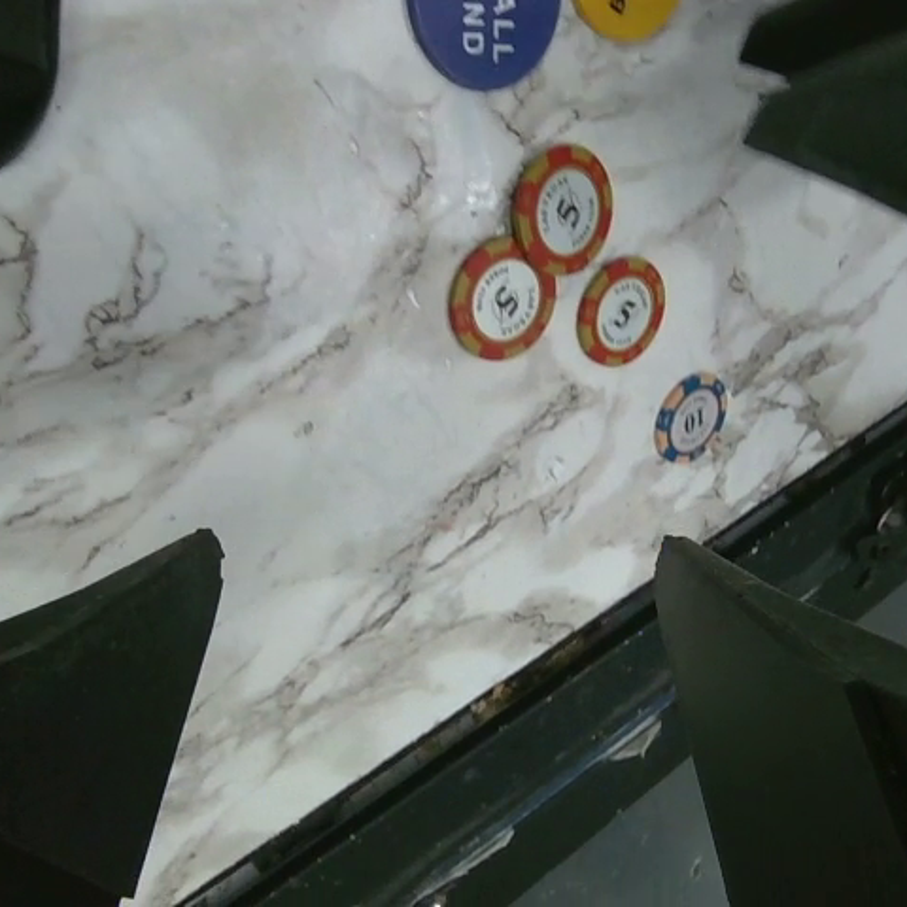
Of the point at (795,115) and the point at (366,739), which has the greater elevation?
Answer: The point at (795,115)
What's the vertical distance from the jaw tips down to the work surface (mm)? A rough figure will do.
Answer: 88 mm
